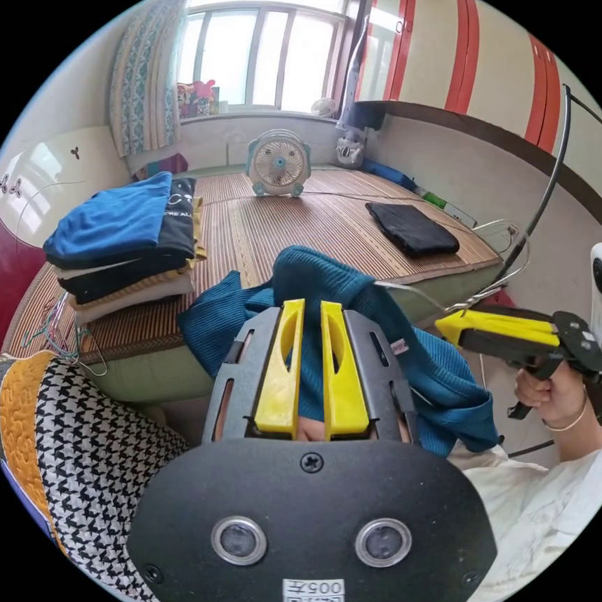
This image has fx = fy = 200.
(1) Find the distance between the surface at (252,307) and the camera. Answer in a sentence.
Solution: The estimated depth of the surface at (252,307) from the camera is 43.4 centimeters.
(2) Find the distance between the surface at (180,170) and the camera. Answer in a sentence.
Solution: The estimated depth of the surface at (180,170) from the camera is 151.7 centimeters.
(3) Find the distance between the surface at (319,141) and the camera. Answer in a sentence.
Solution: The estimated depth of the surface at (319,141) from the camera is 177.0 centimeters.
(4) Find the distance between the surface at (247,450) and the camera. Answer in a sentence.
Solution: The estimated depth of the surface at (247,450) from the camera is 4.7 centimeters.
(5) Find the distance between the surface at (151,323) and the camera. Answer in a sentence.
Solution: The estimated depth of the surface at (151,323) from the camera is 40.8 centimeters.
